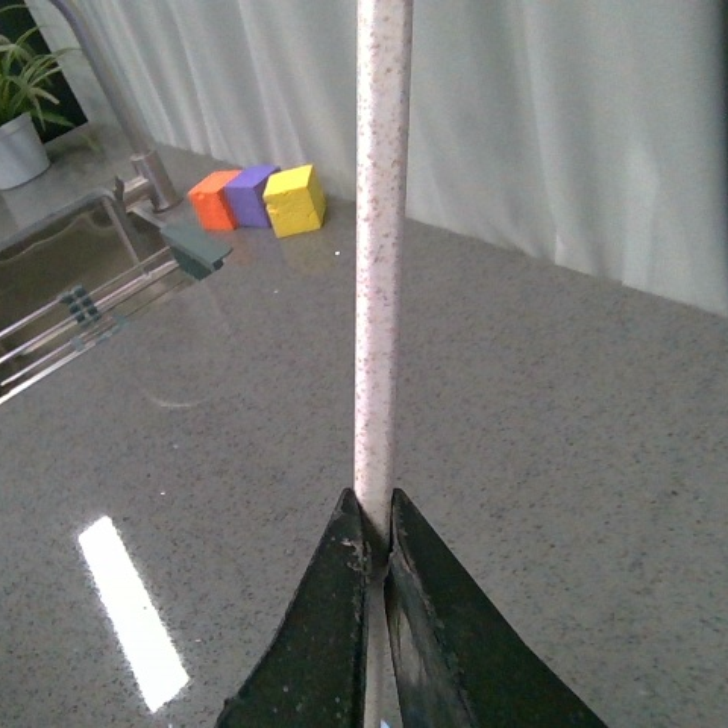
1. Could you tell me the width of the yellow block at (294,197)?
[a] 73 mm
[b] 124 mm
[a] 73 mm
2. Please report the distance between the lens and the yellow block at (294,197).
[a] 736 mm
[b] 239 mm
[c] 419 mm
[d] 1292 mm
[a] 736 mm
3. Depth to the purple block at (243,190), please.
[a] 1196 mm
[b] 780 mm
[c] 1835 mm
[b] 780 mm
